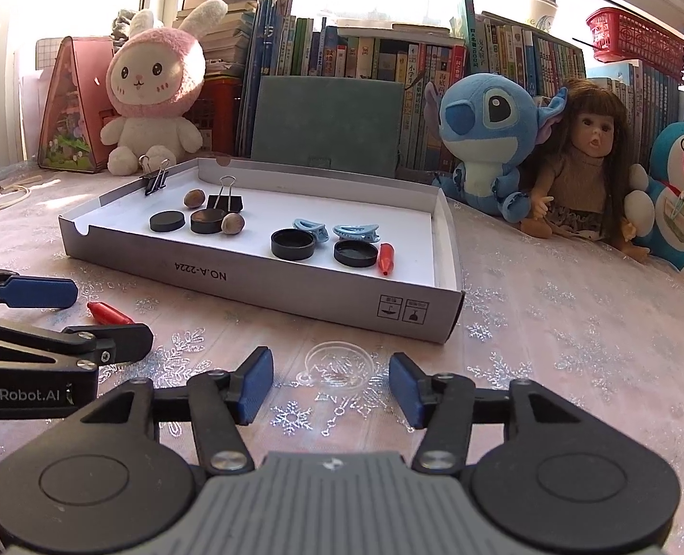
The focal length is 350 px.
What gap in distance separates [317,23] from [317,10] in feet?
0.90

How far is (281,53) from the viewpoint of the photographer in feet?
1.60

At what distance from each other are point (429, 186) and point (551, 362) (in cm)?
23.9

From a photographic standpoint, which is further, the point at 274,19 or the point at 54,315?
the point at 274,19

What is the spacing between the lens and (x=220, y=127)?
54.0 centimetres

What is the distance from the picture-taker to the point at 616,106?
0.32 metres

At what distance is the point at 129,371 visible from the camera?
0.15 meters

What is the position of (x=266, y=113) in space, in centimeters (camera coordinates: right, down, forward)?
(-11.0, -24.2, 48.0)

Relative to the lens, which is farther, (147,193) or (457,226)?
(457,226)

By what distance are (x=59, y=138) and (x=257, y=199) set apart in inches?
17.65

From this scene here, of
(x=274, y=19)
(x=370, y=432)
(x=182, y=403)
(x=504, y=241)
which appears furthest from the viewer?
(x=274, y=19)

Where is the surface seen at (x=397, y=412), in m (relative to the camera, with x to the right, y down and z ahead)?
(0.025, 0.060, 0.151)

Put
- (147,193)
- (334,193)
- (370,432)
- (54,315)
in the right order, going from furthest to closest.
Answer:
(334,193) → (147,193) → (54,315) → (370,432)

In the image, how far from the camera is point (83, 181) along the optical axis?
41.1cm

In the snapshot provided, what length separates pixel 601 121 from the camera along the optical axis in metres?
0.34

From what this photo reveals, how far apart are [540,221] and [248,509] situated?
43.6cm

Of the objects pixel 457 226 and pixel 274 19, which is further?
pixel 274 19

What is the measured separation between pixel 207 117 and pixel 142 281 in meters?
0.43

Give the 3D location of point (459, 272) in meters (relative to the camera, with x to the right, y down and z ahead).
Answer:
(0.073, -0.003, 0.215)

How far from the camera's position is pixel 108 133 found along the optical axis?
440 mm

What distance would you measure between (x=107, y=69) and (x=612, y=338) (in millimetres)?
781

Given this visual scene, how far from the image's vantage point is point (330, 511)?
0.04 meters

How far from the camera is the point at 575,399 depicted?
0.16 meters
